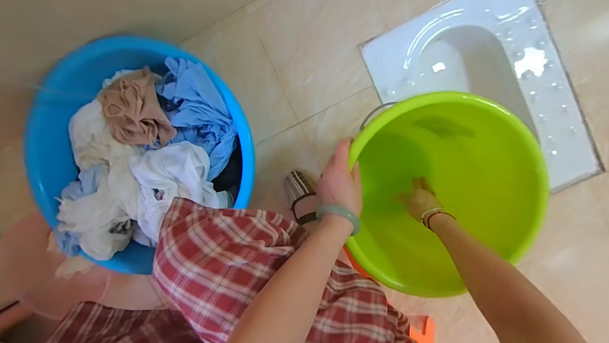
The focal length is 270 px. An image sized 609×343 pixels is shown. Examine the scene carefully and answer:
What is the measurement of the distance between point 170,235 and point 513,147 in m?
0.522

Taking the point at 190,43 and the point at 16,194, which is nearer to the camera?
the point at 190,43

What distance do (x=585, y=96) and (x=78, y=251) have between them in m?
1.257

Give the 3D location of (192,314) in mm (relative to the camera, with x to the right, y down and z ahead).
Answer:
(-127, 163, 308)

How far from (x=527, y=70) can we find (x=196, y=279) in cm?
83.4

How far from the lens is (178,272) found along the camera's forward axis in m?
0.299

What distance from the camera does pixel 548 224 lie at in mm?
690

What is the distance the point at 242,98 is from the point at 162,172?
0.988 ft

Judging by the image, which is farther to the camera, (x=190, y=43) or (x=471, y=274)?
(x=190, y=43)

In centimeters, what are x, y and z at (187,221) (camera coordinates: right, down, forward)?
(-14.6, 6.2, 33.8)

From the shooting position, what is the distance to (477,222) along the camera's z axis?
54.0cm

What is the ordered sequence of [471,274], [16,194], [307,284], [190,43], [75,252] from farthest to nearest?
[16,194] > [190,43] > [75,252] > [471,274] > [307,284]

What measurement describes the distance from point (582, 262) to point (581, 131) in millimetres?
334

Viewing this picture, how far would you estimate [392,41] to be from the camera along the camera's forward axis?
0.679m

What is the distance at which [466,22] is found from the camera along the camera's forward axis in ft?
2.192

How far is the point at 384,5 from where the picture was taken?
66.7cm

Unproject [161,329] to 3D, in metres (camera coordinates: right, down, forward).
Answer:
(-0.232, 0.255, 0.439)

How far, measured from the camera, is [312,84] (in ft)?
2.293

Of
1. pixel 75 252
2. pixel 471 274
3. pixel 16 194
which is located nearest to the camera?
pixel 471 274

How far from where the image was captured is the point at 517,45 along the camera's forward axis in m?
0.655

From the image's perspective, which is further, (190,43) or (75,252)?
(190,43)

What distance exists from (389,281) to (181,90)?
19.84 inches

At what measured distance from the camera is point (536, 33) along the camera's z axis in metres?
0.652
